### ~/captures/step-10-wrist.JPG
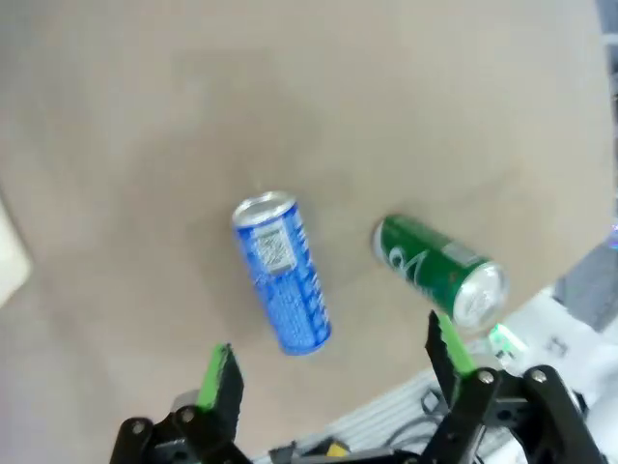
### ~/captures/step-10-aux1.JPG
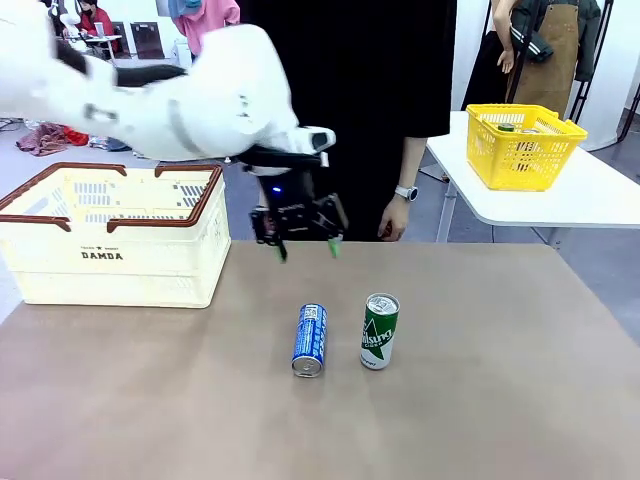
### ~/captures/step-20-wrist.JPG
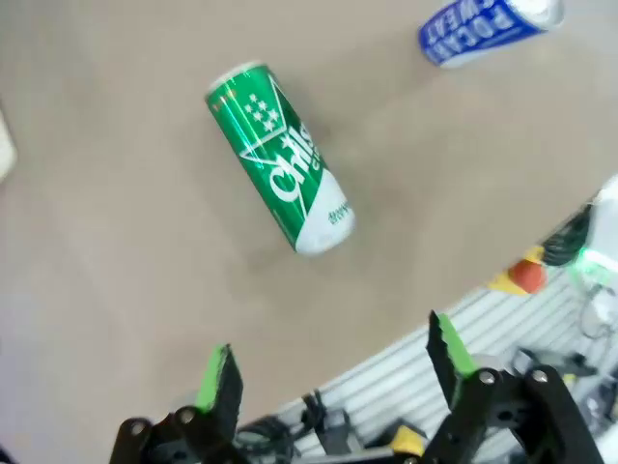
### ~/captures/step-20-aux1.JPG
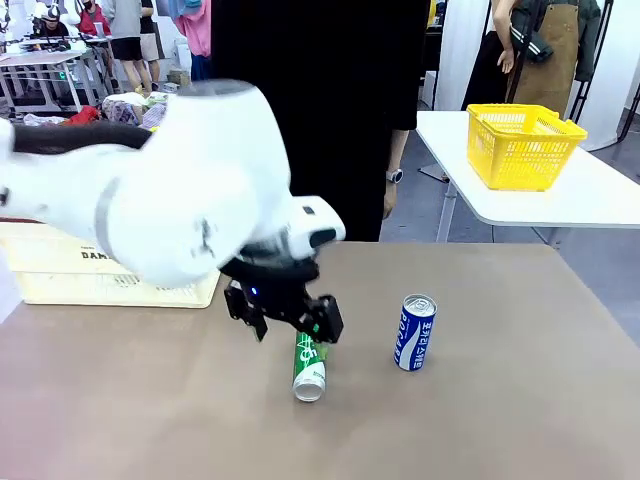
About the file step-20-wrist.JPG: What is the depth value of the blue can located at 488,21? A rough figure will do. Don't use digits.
Six inches.

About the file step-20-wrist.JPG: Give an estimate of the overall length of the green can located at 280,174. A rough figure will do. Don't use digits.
Five inches.

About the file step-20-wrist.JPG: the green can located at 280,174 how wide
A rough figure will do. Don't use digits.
Two inches.

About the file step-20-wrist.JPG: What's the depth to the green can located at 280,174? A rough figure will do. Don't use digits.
Nine inches.

